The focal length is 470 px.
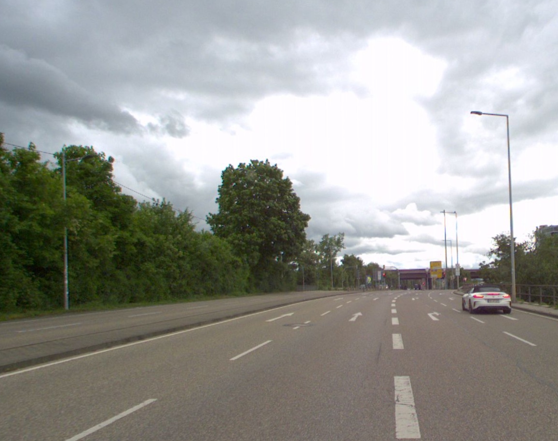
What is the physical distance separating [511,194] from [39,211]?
23.4 m

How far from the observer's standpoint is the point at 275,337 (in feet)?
42.5

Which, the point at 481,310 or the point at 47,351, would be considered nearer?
the point at 47,351

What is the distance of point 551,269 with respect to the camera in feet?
86.0

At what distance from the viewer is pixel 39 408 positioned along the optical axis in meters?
6.48

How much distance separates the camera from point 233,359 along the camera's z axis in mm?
9562

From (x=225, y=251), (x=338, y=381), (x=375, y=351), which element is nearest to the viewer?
(x=338, y=381)

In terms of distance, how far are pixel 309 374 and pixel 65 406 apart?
3212 millimetres

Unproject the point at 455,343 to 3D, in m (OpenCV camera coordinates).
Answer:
(4.14, 2.85, 10.23)

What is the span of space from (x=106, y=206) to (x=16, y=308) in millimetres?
9327

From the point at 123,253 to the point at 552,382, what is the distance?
2949cm

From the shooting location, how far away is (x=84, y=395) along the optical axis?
7.12 metres

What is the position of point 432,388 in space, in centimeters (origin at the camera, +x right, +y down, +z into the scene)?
(210, 230, 604)

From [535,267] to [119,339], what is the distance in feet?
76.7

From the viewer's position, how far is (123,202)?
111ft

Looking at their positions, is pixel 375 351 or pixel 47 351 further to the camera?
pixel 47 351

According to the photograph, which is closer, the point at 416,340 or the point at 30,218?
the point at 416,340

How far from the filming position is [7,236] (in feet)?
75.7

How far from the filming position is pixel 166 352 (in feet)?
35.9

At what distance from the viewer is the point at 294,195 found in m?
59.5

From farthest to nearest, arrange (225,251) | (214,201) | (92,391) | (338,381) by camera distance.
(214,201)
(225,251)
(92,391)
(338,381)

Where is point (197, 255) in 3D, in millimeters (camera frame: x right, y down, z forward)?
(-6414, 3106, 43701)

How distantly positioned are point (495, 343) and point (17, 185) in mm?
22917
